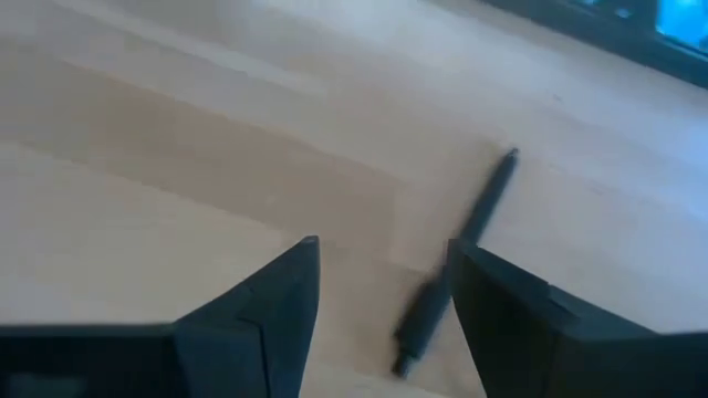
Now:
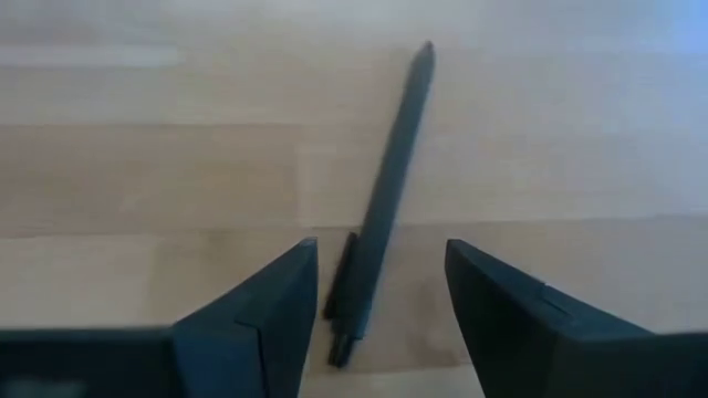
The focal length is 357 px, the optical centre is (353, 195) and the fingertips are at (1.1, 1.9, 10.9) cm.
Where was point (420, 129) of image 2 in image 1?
[493, 215]
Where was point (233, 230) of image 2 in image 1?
[338, 248]
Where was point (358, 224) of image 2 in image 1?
[432, 274]
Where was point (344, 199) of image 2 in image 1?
[424, 249]
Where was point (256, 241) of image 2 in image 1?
[353, 263]
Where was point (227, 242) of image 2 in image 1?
[334, 257]
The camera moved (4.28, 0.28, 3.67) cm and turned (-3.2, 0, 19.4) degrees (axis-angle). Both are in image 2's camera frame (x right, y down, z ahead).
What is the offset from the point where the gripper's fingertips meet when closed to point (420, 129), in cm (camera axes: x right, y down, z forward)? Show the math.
Match in image 1: (493, 215)
Lens distortion: small
Without the rotation = (493, 215) rotated by (3.2, 0, -19.4) degrees = (489, 148)
Parallax in x = 489 - 420 = 69 px
Pixels from centre = 489 - 353 = 136 px
Depth = (focal length * move right - pixels from centre * move ahead) / parallax = (357 * 4.28 - 136 * 3.67) / 69 = (1527.96 - 499.12) / 69 = 1028.84 / 69 = 14.9 cm
Right of the camera = (x - centre x) * depth / focal length = (420 - 353) * 14.9 / 357 = 2.8 cm
Down from the camera = (y - centre y) * depth / focal length = (129 - 195) * 14.9 / 357 = -2.8 cm
From the fingertips = (right, down, depth) - fingertips = (2.8, -2.8, 14.9) - (1.1, 1.9, 10.9) = (1.7, -4.7, 4.0) cm
Between the fingers? no
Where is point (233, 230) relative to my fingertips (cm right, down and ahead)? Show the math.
Match in image 1: (338, 248)
Lens distortion: small
Without the rotation = (338, 248) rotated by (3.2, 0, -19.4) degrees = (353, 230)
Parallax in x = 353 - 233 = 120 px
Pixels from centre = 353 - 353 = 0 px
Depth = (focal length * move right - pixels from centre * move ahead) / parallax = (357 * 4.28 - 0 * 3.67) / 120 = (1527.96 - 0) / 120 = 1527.96 / 120 = 12.7 cm
Right of the camera = (x - centre x) * depth / focal length = (233 - 353) * 12.7 / 357 = -4.3 cm
Down from the camera = (y - centre y) * depth / focal length = (230 - 195) * 12.7 / 357 = 1.2 cm
From the fingertips = (right, down, depth) - fingertips = (-4.3, 1.2, 12.7) - (1.1, 1.9, 10.9) = (-5.4, -0.7, 1.8) cm
Between the fingers? no
